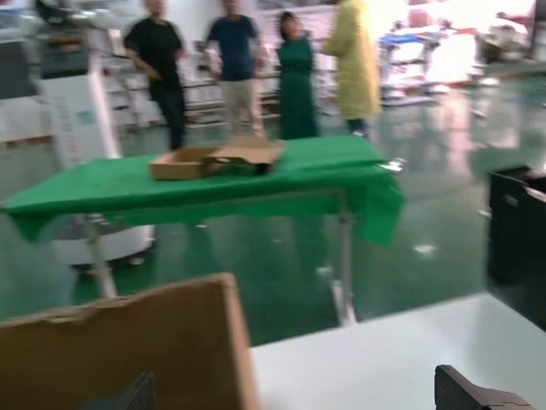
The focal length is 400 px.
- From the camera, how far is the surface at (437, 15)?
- 6.10m.
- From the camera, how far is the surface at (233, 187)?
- 1.11m.
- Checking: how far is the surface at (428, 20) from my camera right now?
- 6.11m.
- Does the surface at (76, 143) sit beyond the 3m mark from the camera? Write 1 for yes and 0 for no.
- 0
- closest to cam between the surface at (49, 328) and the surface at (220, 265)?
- The surface at (49, 328).
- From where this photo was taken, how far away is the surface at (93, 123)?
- 2.07m.
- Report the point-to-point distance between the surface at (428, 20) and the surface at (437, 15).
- 0.15m.
